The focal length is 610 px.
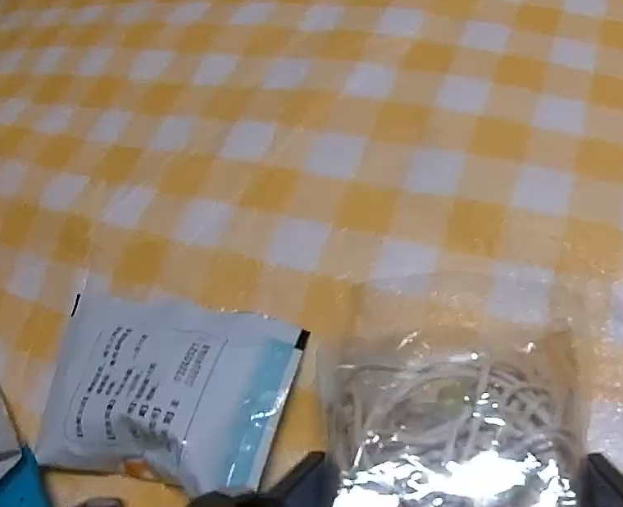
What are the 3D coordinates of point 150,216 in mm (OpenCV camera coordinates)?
(-66, -16, 240)

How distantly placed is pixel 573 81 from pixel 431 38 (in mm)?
66

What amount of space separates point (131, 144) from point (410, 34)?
13.3 centimetres

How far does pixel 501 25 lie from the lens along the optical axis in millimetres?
252

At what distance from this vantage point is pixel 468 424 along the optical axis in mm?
136

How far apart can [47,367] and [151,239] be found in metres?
0.065

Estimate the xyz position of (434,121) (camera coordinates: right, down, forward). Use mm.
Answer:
(46, -52, 231)

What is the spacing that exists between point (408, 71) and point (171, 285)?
12.9 centimetres

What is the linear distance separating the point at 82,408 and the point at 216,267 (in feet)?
0.227

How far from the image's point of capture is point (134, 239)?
23.6cm

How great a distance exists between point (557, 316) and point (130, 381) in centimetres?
13.9

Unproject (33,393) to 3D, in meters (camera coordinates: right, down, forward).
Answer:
(-0.111, 0.050, 0.216)

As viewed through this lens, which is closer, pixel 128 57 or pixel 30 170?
pixel 30 170

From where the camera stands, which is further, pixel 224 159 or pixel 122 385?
pixel 224 159

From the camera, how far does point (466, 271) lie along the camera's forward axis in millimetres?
196

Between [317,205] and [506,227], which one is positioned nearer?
[506,227]

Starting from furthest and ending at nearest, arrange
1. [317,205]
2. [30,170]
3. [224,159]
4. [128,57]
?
[128,57] → [30,170] → [224,159] → [317,205]

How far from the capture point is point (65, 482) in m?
0.194

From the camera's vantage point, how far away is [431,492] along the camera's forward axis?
128 mm

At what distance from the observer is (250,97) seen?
0.261 metres

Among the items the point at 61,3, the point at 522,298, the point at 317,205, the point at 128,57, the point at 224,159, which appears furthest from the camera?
the point at 61,3

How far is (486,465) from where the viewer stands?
0.129 meters

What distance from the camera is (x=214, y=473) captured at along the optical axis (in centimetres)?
16.9
